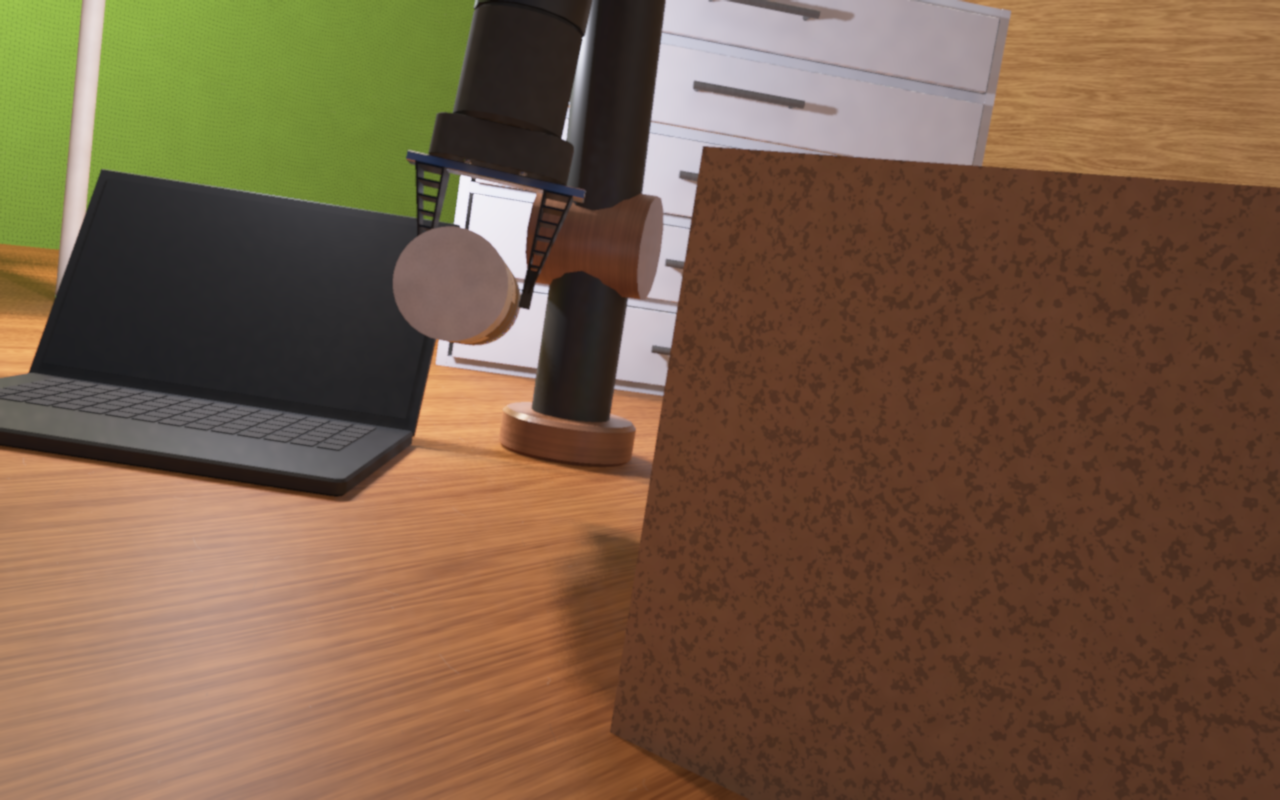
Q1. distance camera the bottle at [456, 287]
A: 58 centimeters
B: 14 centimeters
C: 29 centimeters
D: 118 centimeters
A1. A

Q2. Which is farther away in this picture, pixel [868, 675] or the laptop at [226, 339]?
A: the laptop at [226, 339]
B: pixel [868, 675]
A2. A

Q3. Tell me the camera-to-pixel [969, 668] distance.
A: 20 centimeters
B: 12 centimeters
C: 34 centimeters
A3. C

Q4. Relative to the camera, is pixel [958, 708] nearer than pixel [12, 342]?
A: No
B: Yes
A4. B

